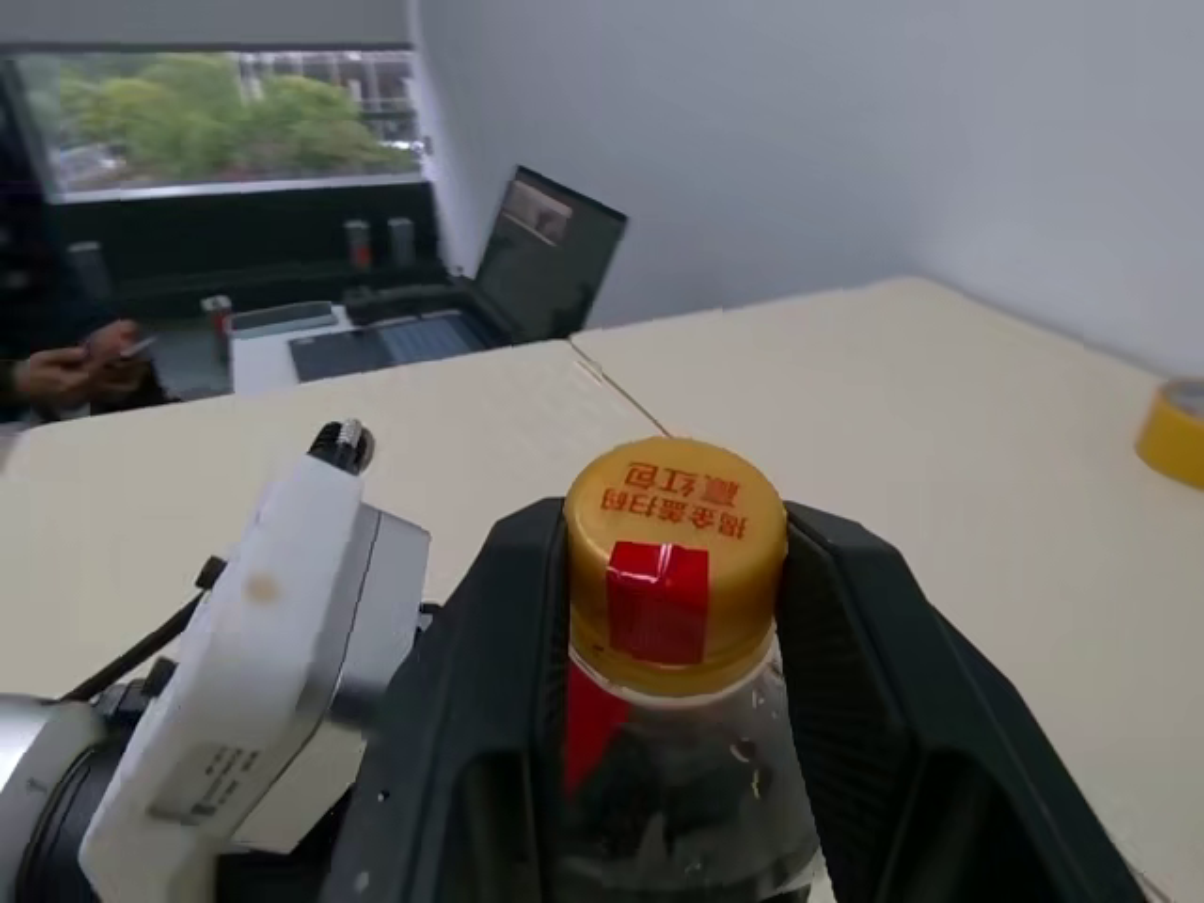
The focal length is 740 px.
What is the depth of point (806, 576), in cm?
8.4
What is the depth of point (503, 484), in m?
0.429
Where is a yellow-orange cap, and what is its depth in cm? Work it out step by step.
Position in the image: (674, 522)
Opposite edges: (675, 439), (675, 695)
Apparent span = 695 - 439 = 256 px
True span ≈ 3.3 cm
Distance from the camera = focal length * true span / apparent span = 740 * 3.3 / 256 = 9.5 cm
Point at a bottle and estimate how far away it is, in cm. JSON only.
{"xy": [687, 807], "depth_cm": 9.6}
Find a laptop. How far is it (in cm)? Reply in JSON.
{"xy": [554, 239], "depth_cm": 83.6}
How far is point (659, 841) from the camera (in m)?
0.097
